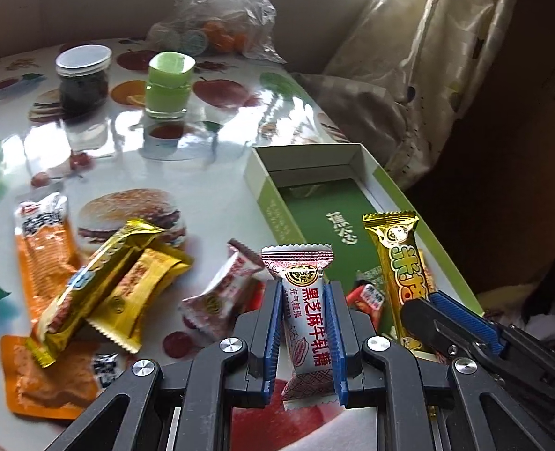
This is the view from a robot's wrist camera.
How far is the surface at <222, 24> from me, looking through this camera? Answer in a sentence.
From the lens, the surface at <222, 24> is about 37.6 cm away.

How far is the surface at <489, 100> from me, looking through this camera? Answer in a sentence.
From the lens, the surface at <489, 100> is about 63.6 cm away.

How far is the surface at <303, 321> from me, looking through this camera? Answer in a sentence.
From the lens, the surface at <303, 321> is about 11.1 cm away.

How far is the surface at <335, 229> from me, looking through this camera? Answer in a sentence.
From the lens, the surface at <335, 229> is about 27.6 cm away.

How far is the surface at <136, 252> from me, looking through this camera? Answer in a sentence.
From the lens, the surface at <136, 252> is about 18.3 cm away.

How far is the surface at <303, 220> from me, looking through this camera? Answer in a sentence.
From the lens, the surface at <303, 220> is about 27.1 cm away.

